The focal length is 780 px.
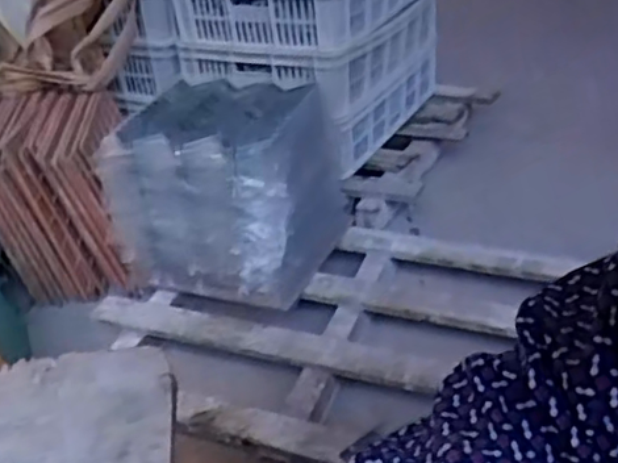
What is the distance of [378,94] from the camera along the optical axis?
1747 millimetres

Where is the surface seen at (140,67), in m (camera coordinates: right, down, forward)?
(-0.405, -0.392, 1.861)

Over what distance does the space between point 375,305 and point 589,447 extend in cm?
98.9

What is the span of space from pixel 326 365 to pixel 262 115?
415 millimetres

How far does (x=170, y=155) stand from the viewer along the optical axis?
1207 mm

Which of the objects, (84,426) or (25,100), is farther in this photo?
(25,100)

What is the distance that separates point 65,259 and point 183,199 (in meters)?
0.386

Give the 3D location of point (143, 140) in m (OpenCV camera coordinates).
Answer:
(-0.268, -0.148, 1.257)

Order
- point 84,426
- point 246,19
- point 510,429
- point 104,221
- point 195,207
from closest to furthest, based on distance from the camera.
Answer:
point 510,429 < point 84,426 < point 195,207 < point 104,221 < point 246,19

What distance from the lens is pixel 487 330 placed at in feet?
3.993

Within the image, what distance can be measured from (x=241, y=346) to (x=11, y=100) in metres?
0.814

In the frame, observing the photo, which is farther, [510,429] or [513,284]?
[513,284]

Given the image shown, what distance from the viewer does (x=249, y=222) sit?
4.003 ft

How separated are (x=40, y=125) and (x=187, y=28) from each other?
41.8cm

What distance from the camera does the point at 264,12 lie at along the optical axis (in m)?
1.601

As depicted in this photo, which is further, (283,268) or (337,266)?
(337,266)

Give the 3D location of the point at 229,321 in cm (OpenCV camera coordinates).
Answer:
(-13.4, 15.1, 129.6)

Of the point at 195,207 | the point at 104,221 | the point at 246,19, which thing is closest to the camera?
the point at 195,207

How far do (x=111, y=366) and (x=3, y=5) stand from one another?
142.3cm

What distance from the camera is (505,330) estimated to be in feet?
3.977

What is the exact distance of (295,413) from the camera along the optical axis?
1.118 metres

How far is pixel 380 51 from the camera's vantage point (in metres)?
1.700

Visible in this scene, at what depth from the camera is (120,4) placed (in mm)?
1759
